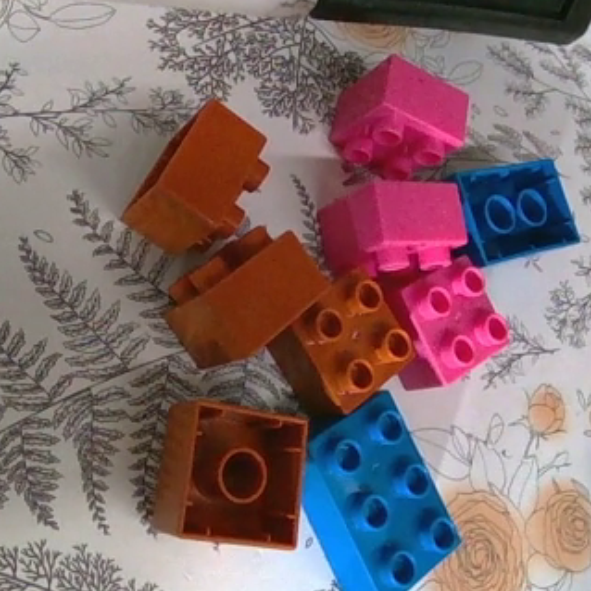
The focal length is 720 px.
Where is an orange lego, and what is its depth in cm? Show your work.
Position in the image: (230, 477)
Opposite edges: (162, 465), (300, 481)
Size in pixels = √((300 − 162)² + (481 − 465)²) = 139 px
Actual size ≈ 3.5 cm
Depth = focal length × actual size ÷ size in pixels = 720 × 3.5 ÷ 139 = 18.1 cm
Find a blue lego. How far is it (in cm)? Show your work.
Position in the image: (517, 213)
Opposite edges: (499, 167), (520, 255)
Size in pixels = √((520 − 499)² + (255 − 167)²) = 90 px
Actual size ≈ 3.1 cm
Depth = focal length × actual size ÷ size in pixels = 720 × 3.1 ÷ 90 = 24.8 cm
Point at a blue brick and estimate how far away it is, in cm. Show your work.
Position in the image: (373, 506)
Opposite edges: (333, 422), (411, 586)
Size in pixels = √((411 − 333)² + (586 − 422)²) = 182 px
Actual size ≈ 4.6 cm
Depth = focal length × actual size ÷ size in pixels = 720 × 4.6 ÷ 182 = 18.2 cm
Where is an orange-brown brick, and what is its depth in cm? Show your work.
Position in the image: (184, 208)
Opposite edges: (161, 248), (244, 123)
Size in pixels = √((244 − 161)² + (248 − 123)²) = 150 px
Actual size ≈ 4.1 cm
Depth = focal length × actual size ÷ size in pixels = 720 × 4.1 ÷ 150 = 19.7 cm
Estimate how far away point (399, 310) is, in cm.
21.7
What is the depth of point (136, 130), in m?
0.214
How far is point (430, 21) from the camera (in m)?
0.240
